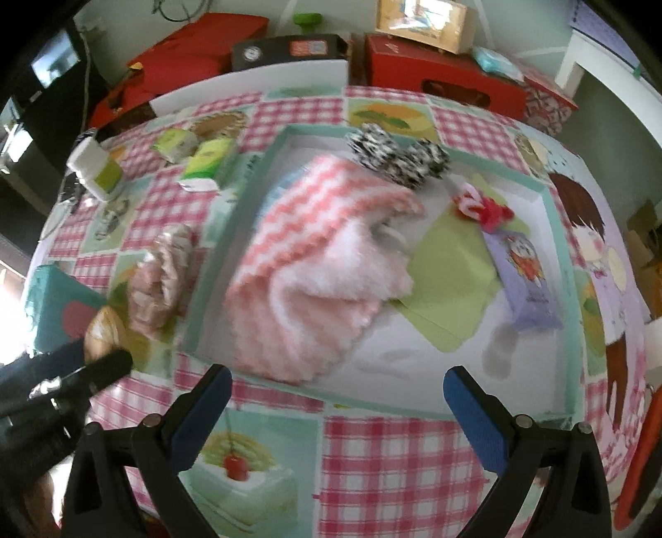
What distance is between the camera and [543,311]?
0.150 meters

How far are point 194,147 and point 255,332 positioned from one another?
0.273 m

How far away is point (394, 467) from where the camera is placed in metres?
0.137

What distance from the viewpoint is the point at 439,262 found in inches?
7.19

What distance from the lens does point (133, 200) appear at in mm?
237

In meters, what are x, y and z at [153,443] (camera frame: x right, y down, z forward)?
(-0.054, 0.045, 0.050)

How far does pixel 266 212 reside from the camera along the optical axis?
7.22 inches

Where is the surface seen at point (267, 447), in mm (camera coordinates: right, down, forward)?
(-46, 106, 144)

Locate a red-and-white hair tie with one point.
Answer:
(482, 206)

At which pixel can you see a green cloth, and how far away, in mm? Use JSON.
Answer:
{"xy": [450, 273], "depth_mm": 179}

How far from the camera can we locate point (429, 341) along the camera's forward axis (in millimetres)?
165

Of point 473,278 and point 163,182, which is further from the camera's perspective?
point 163,182

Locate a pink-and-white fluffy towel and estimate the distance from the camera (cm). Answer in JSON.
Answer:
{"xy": [318, 269], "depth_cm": 14.6}

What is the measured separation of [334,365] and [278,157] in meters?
0.196

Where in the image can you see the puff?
(101,330)

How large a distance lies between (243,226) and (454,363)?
0.191 meters

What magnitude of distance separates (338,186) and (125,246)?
244 millimetres

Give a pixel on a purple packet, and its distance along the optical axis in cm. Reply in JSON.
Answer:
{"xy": [528, 286], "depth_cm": 15.2}

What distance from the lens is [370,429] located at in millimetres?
148

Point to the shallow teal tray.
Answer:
(576,314)

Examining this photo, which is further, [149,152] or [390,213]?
[149,152]

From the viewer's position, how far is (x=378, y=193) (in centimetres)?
15.4

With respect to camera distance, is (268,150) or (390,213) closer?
(390,213)
